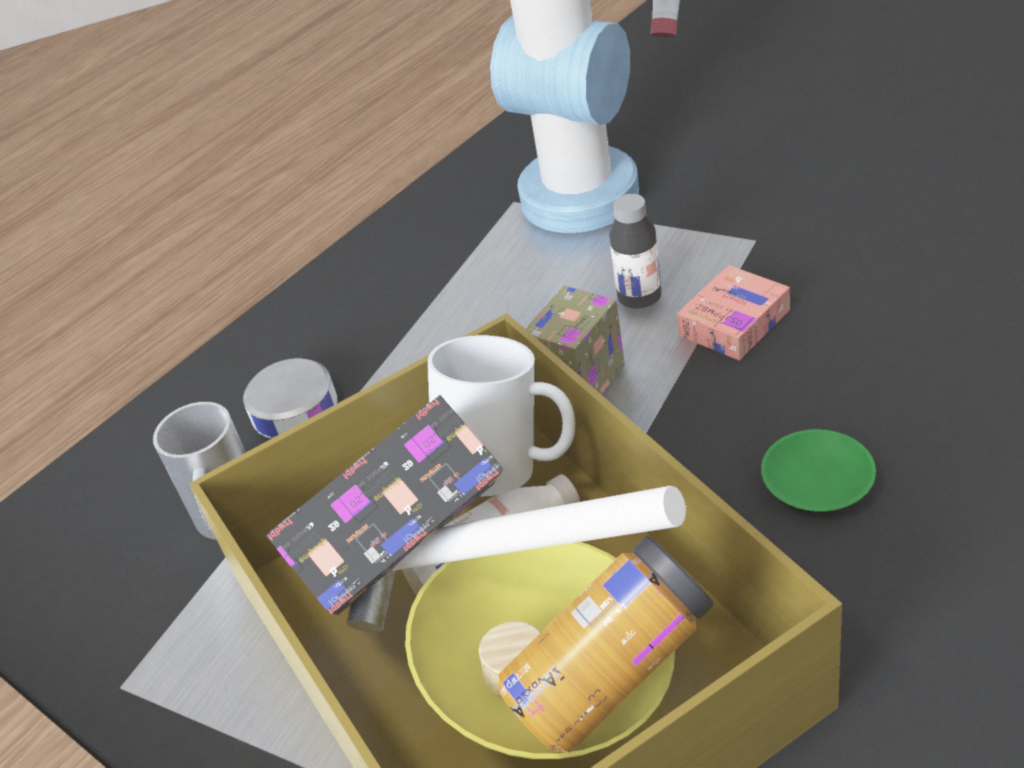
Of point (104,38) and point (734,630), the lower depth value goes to point (734,630).
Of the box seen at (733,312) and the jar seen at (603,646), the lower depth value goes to the jar.
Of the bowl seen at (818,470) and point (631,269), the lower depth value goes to the bowl seen at (818,470).
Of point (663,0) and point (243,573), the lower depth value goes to point (243,573).
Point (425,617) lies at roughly 83 cm from the camera.
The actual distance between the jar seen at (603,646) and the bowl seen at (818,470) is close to 35 cm.
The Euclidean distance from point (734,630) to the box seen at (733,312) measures 34 cm.
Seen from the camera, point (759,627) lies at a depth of 88 cm.
